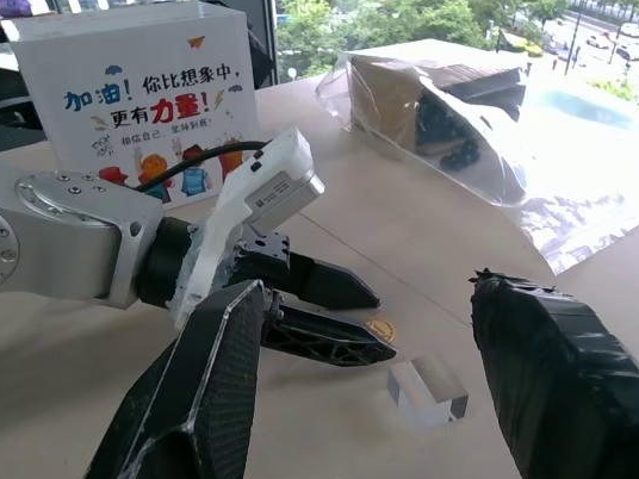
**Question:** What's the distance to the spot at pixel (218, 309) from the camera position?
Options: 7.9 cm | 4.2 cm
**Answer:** 7.9 cm

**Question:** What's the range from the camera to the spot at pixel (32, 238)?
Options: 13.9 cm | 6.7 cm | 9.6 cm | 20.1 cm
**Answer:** 20.1 cm

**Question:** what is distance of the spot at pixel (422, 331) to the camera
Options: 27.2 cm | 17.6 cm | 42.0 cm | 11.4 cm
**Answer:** 27.2 cm

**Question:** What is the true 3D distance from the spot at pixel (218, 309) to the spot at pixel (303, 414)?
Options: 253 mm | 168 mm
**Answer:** 168 mm

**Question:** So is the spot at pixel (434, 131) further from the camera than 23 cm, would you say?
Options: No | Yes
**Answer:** Yes

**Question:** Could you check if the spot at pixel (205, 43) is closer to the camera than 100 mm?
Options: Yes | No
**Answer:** No

